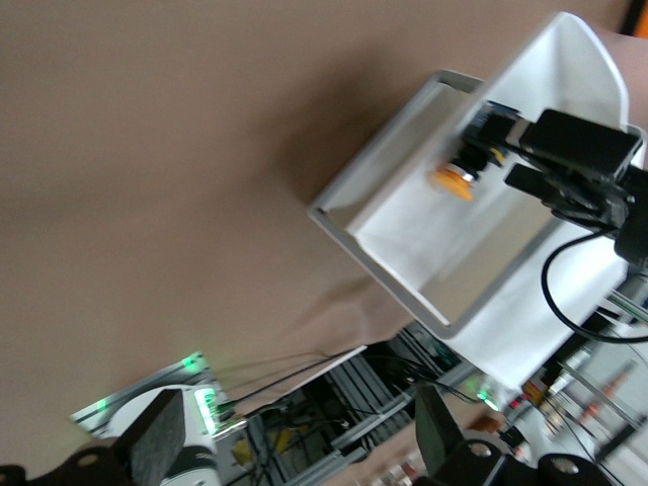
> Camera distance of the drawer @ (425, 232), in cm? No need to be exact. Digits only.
43
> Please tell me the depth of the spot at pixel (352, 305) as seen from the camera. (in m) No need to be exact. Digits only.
0.80
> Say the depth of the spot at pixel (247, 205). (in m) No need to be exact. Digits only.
0.53
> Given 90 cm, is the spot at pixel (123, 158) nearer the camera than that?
Yes.
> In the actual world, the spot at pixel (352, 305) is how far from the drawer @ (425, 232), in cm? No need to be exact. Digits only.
39
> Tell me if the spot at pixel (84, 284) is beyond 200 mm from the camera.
Yes.
